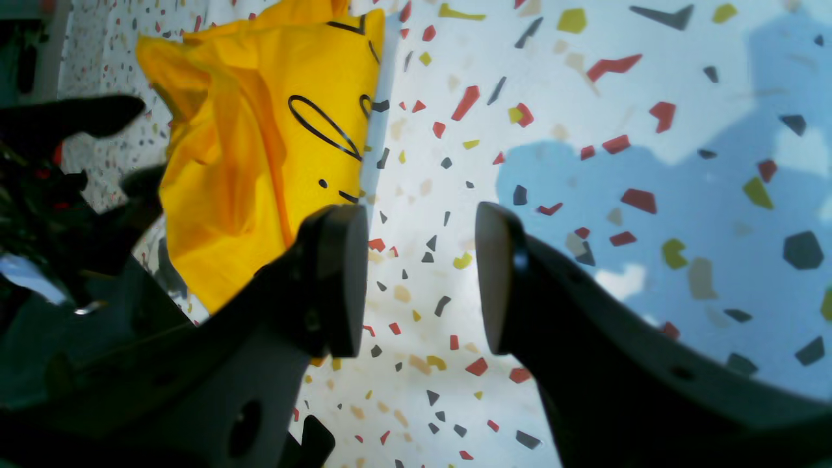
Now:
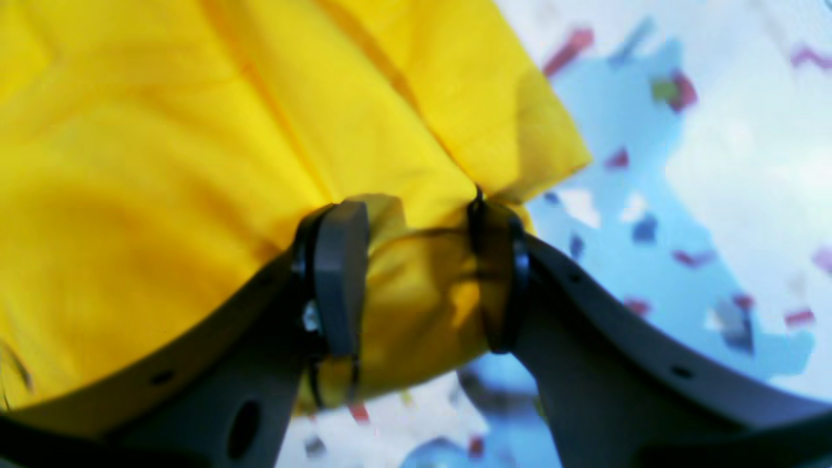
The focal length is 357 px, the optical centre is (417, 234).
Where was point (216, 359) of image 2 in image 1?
on the gripper
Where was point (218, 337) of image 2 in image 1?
on the gripper
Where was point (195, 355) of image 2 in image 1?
on the gripper
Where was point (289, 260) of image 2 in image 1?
on the gripper
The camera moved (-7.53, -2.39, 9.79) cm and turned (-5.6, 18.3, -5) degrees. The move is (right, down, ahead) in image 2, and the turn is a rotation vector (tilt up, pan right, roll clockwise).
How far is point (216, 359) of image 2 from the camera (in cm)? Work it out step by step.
In image 1: it moves with the camera, so can't triangulate
Estimated depth ≈ 5.8 cm
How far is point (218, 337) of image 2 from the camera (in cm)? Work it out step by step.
In image 1: it moves with the camera, so can't triangulate
Estimated depth ≈ 6.4 cm
